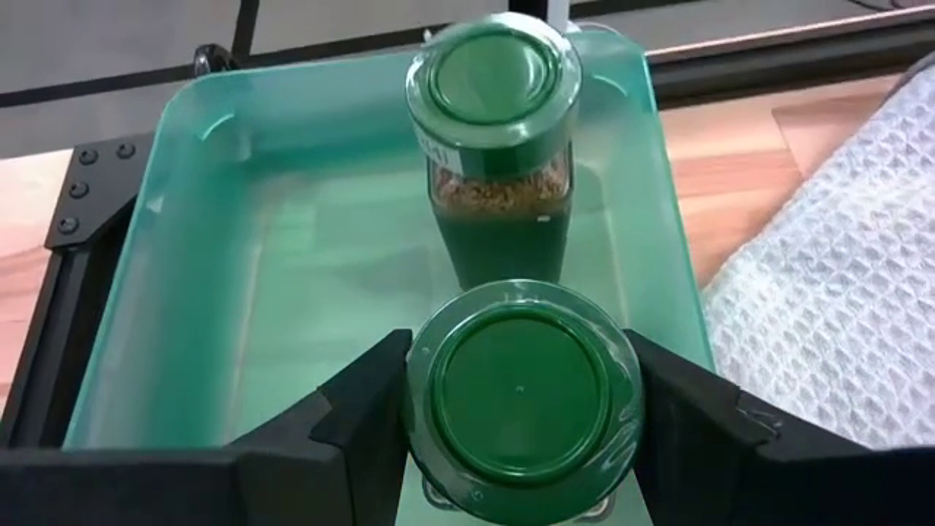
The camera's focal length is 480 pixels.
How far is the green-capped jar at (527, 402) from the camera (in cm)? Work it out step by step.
Physical span ≈ 4.3 cm
Endpoints: (407, 394), (643, 411)
Span in the image = √((643 − 407)² + (411 − 394)²) = 237 px
Depth = focal length × physical span ÷ span in the image = 480 × 4.3 ÷ 237 = 8.7 cm
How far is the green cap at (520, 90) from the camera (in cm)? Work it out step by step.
Physical span ≈ 4.3 cm
Endpoints: (415, 122), (580, 73)
Span in the image = √((580 − 415)² + (122 − 73)²) = 172 px
Depth = focal length × physical span ÷ span in the image = 480 × 4.3 ÷ 172 = 12.0 cm
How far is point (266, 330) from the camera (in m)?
0.217
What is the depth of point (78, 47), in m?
1.737
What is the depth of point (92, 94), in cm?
160.3
